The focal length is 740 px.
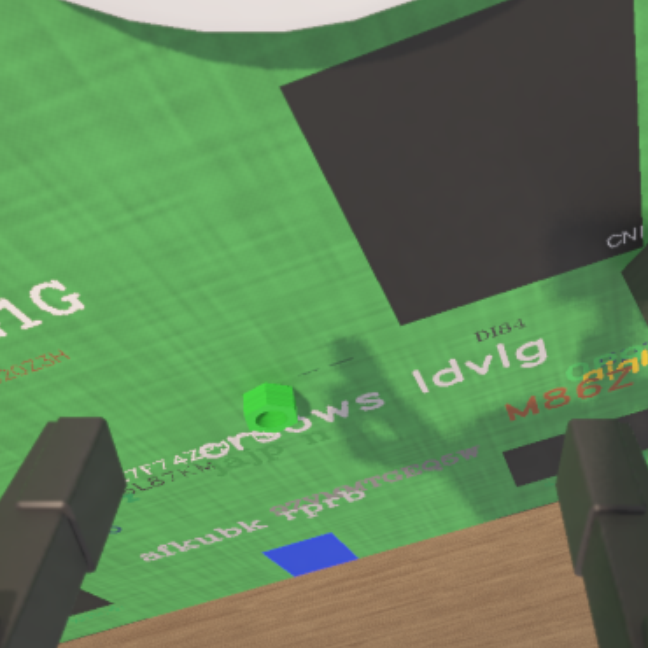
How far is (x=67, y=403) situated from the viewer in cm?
28.4

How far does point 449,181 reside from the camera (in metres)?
0.218

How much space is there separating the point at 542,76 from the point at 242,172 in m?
0.085

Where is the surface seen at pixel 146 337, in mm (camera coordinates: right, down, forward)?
(-60, 4, 259)

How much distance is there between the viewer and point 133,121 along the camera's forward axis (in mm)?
191

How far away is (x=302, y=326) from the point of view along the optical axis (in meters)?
0.265

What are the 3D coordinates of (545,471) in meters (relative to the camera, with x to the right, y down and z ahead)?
(0.117, 0.078, 0.387)

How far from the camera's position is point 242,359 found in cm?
27.6

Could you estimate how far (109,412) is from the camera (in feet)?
0.959

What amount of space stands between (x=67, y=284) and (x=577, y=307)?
17.9 centimetres

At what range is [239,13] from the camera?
14.9cm

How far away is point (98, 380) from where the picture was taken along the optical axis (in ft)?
0.904
